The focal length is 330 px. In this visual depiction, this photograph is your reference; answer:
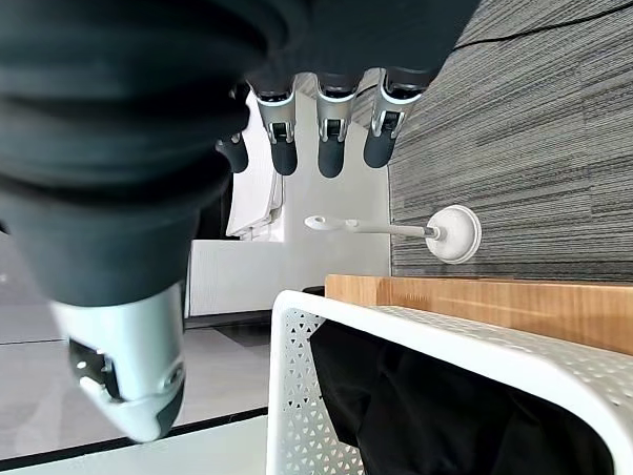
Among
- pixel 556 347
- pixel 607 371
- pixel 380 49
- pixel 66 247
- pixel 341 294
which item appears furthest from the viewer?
pixel 341 294

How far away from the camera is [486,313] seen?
286 mm

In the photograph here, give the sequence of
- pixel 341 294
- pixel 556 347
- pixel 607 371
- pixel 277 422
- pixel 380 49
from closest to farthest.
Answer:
pixel 380 49 < pixel 607 371 < pixel 556 347 < pixel 277 422 < pixel 341 294

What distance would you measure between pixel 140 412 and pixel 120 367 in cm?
1.7

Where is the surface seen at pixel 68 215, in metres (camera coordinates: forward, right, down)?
(0.054, -0.041, -0.004)

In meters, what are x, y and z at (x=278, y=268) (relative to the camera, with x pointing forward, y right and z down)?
(0.723, -0.085, 0.068)

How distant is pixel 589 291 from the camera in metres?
0.23

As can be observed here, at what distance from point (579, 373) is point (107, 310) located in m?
0.17

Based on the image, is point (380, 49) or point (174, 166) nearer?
point (174, 166)

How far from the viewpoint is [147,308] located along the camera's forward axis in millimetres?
74

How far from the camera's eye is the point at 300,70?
83 millimetres

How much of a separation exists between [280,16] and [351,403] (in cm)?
28.9

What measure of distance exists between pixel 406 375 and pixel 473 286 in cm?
11.1

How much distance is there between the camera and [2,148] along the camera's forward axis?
4.7cm

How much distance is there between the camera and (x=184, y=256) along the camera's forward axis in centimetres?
7.6

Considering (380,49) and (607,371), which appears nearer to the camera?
(380,49)

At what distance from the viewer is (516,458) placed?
171 mm

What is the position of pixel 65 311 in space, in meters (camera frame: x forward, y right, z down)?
(0.068, -0.053, 0.016)

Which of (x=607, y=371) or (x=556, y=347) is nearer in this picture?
(x=607, y=371)

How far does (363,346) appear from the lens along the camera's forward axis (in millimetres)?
281

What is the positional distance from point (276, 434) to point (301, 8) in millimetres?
334

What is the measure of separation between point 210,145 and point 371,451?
0.26m

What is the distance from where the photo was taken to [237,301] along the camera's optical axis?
2.202 feet
